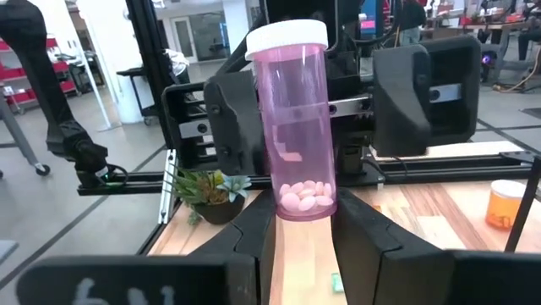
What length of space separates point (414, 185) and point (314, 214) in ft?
1.72

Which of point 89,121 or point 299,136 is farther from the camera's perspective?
point 89,121

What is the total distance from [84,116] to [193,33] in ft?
8.42

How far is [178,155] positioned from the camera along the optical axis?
17.3 centimetres

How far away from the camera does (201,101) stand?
0.574 ft

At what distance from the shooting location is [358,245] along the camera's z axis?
74 millimetres

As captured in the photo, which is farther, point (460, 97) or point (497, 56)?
point (497, 56)

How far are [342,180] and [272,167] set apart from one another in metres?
0.48

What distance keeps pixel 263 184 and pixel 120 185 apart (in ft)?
1.15

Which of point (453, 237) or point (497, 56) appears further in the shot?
point (497, 56)

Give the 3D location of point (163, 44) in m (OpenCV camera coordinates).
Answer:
(-0.210, -0.208, 0.516)

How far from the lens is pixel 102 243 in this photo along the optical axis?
5.949 ft

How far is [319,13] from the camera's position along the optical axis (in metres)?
0.17

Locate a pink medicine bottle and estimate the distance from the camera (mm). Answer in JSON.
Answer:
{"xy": [297, 127], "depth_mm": 92}

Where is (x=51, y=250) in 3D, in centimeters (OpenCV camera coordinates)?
(-149.2, 64.1, 181.4)

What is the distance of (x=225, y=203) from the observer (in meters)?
0.47

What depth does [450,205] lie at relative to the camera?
0.48m

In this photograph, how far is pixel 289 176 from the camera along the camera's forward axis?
0.314 feet
